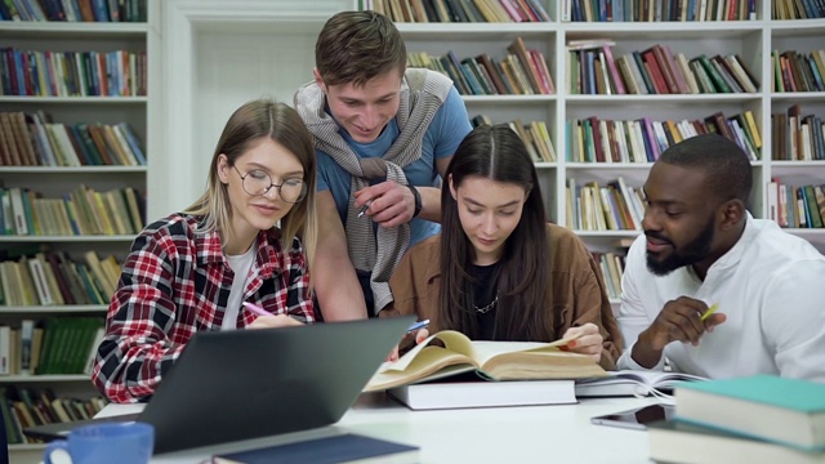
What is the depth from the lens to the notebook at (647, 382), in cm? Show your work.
Edge pixels: (575, 382), (702, 379)
Real span across the view: about 21.8 cm
Span in the image = sqrt((702 - 575)^2 + (382 - 379)^2) = 127 px
Focal length: about 910 px
Distance from the camera = focal length * real span / span in the image = 910 * 21.8 / 127 = 156.2 cm
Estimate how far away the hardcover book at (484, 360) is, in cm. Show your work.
Edge pixels: (366, 385), (606, 371)
Real span across the view: about 39.2 cm
Span in the image = sqrt((606 - 366)^2 + (385 - 371)^2) = 240 px
Distance from the camera = focal length * real span / span in the image = 910 * 39.2 / 240 = 148.6 cm
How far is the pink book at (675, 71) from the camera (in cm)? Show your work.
Edge pixels: (666, 46), (686, 93)
Real span across the view: about 26.0 cm
Span in the image = sqrt((686 - 666)^2 + (93 - 46)^2) = 51 px
Distance from the camera = focal length * real span / span in the image = 910 * 26.0 / 51 = 463.9 cm
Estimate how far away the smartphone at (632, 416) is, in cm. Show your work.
Edge pixels: (593, 423), (673, 407)
Real span across the view: about 11.6 cm
Span in the image = sqrt((673 - 593)^2 + (423 - 407)^2) = 82 px
Distance from the camera = focal length * real span / span in the image = 910 * 11.6 / 82 = 128.7 cm
